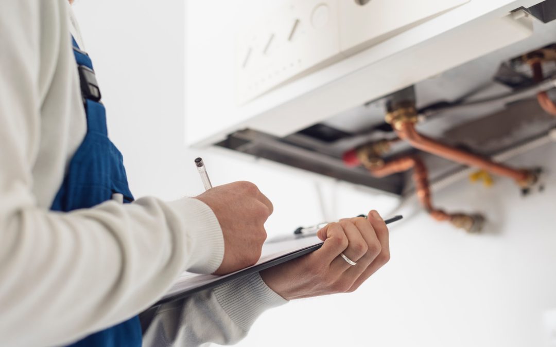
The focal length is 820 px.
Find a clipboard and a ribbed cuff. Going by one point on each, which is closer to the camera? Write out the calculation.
Clipboard: pixel (265, 262), depth ≈ 92.6 cm
Ribbed cuff: pixel (247, 299), depth ≈ 112.1 cm
Comparison: 92.6 < 112.1
Closer to the camera: clipboard
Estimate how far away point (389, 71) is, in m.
1.358
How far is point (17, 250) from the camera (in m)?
0.747
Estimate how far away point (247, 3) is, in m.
1.630
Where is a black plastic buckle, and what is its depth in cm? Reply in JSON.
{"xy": [89, 84], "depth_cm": 99.2}
